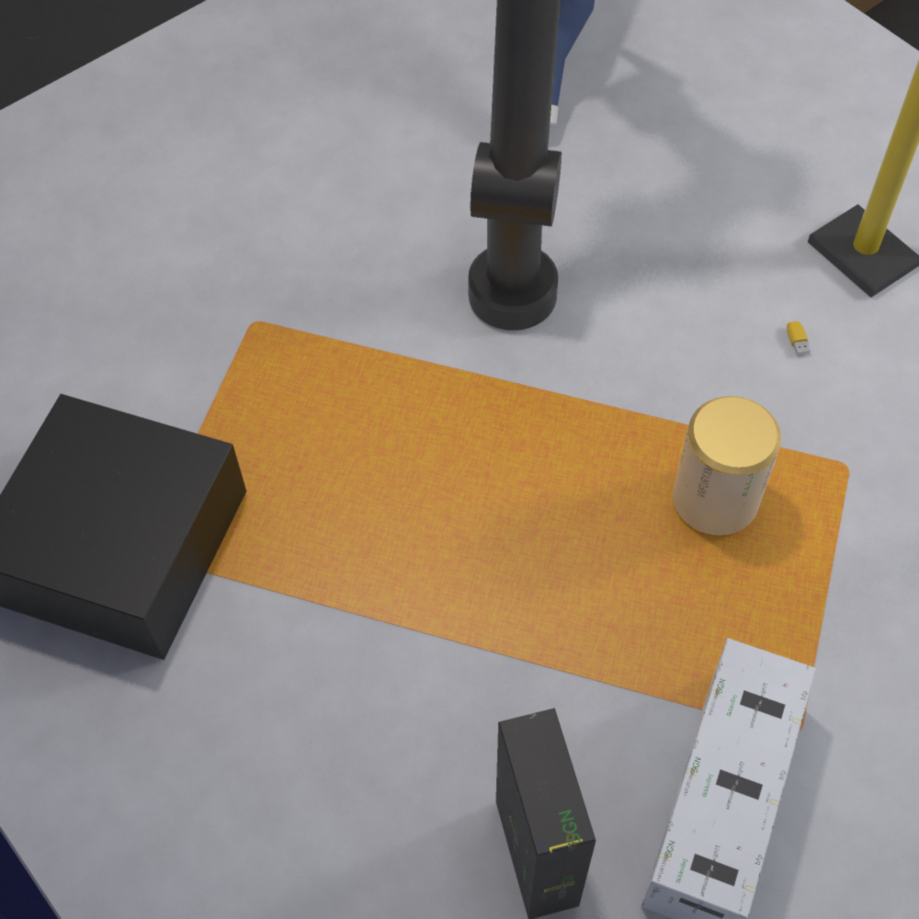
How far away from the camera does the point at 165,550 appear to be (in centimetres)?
107.3

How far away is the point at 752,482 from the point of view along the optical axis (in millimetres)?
1088

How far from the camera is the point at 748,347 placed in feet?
4.154

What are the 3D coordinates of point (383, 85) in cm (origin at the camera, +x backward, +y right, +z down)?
(-145.0, -8.1, -39.7)

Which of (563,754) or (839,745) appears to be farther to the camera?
(839,745)

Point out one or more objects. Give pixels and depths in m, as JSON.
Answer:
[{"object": "plug", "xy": [798, 337], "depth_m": 1.259}, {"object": "can", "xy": [725, 465], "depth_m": 1.071}]

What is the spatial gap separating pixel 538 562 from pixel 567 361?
0.692ft

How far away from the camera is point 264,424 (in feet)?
4.029

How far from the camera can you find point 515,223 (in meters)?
1.174

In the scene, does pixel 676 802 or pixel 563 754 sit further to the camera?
pixel 676 802

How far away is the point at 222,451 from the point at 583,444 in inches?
12.51

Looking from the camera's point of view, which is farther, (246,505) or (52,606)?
(246,505)

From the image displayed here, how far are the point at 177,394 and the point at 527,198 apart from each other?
14.48 inches

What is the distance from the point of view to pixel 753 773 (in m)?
0.981

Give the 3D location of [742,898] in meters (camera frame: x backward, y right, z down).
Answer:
(-0.935, 0.194, 0.301)

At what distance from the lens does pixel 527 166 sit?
1128 millimetres

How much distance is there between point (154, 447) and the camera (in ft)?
3.684

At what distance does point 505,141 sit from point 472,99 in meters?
0.348
